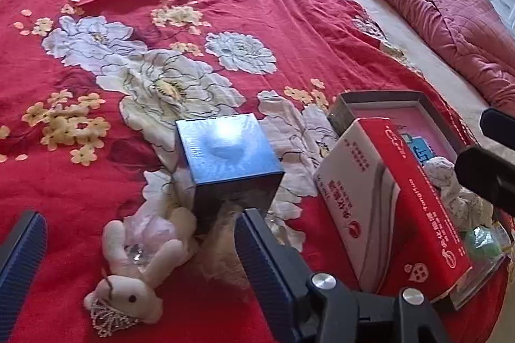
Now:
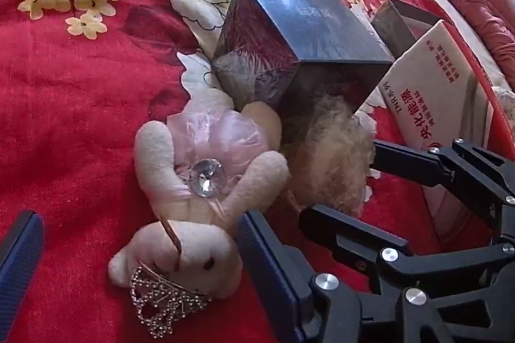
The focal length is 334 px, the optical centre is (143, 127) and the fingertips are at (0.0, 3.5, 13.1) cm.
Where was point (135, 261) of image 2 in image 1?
[96, 296]
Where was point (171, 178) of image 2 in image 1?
[120, 253]
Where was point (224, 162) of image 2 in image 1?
[148, 245]
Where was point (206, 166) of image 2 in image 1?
[137, 247]
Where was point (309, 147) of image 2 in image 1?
[214, 235]
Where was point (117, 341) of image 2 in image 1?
[83, 339]
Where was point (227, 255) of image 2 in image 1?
[146, 296]
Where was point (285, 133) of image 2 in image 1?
[199, 226]
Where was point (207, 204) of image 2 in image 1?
[137, 268]
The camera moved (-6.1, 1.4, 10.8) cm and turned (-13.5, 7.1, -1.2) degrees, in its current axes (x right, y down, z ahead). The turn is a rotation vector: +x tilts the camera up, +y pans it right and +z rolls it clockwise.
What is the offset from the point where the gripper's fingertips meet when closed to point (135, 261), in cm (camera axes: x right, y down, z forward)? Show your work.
In image 1: (96, 296)
Lens distortion: too large to triangulate
Estimated depth ≈ 12.3 cm
Right of the camera ≈ -0.3 cm
Down from the camera ≈ 5.2 cm
From the fingertips = (right, down, depth) − fingertips = (-0.3, 5.2, 12.3) − (0.0, 3.5, 13.1) = (-0.3, 1.7, -0.8) cm
Between the fingers? maybe
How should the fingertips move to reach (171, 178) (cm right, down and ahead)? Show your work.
In image 1: (120, 253)
Lens distortion: small
With the camera's turn undone = (120, 253) rotated by (13.5, -7.1, 1.2) degrees = (78, 169)
Shift in x = 78 − 171 = -93 px
Pixels from centre = 78 − 143 = -65 px
Depth = (focal length × move right − pixels from centre × move ahead) / shift = (334 × (-6.1) − (-65) × 10.8) / (-93) = (-2037.4 − (-702)) / (-93) = -1335.4 / (-93) = 14.4 cm
Right of the camera = (x − centre x) × depth / focal length = (171 − 143) × 14.4 / 334 = 1.2 cm
Down from the camera = (y − centre y) × depth / focal length = (178 − 127) × 14.4 / 334 = 2.2 cm
From the fingertips = (right, down, depth) − fingertips = (1.2, 2.2, 14.4) − (0.0, 3.5, 13.1) = (1.2, -1.3, 1.3) cm
Between the fingers? no
